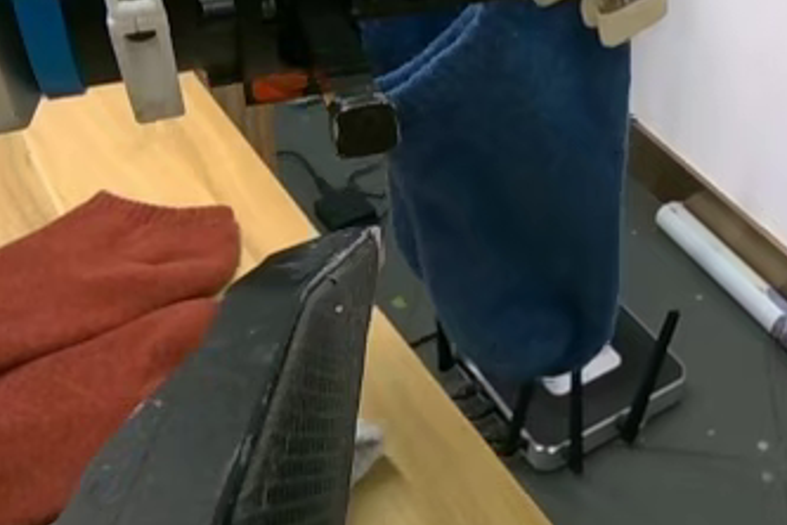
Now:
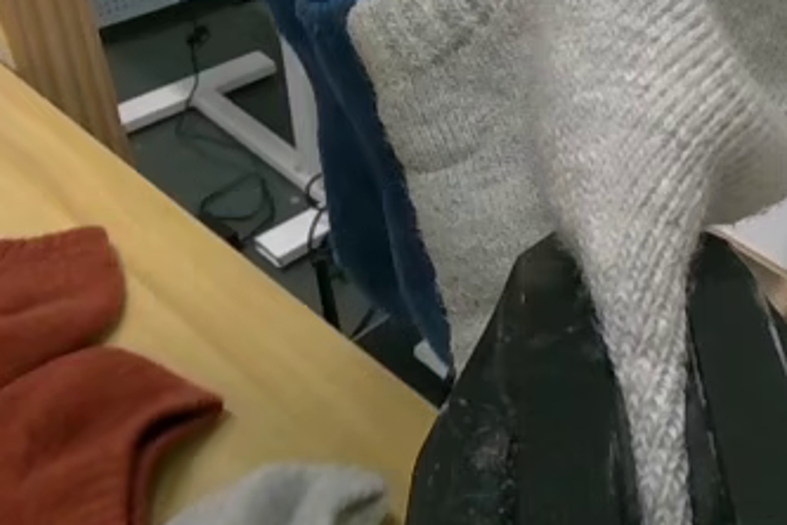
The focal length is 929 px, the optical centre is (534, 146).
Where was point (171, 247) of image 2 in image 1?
[278, 230]
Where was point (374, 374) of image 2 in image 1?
[402, 354]
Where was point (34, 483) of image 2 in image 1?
[149, 387]
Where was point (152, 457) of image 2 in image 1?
hidden
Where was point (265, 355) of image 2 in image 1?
hidden
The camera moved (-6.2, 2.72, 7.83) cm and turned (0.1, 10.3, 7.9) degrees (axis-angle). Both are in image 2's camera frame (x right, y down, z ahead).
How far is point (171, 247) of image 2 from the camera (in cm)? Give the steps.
Match in image 1: (278, 230)
Lens distortion: small
Corrected for the turn = (278, 230) rotated by (-0.1, -10.3, -7.9) degrees = (103, 286)
Disparity in x = 103 − 171 = -68 px
Pixels from centre = 103 − 534 = -431 px
Depth = (focal length × move right − pixels from centre × move ahead) ÷ disparity = (929 × (-6.2) − (-431) × 7.83) ÷ (-68) = (-5759.8 − (-3374.73)) ÷ (-68) = -2385.07 ÷ (-68) = 35.1 cm
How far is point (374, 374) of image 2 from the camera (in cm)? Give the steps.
Match in image 1: (402, 354)
Lens distortion: small
Corrected for the turn = (402, 354) rotated by (-0.1, -10.3, -7.9) degrees = (258, 393)
Disparity in x = 258 − 374 = -116 px
Pixels from centre = 258 − 534 = -276 px
Depth = (focal length × move right − pixels from centre × move ahead) ÷ disparity = (929 × (-6.2) − (-276) × 7.83) ÷ (-116) = (-5759.8 − (-2161.08)) ÷ (-116) = -3598.72 ÷ (-116) = 31.0 cm
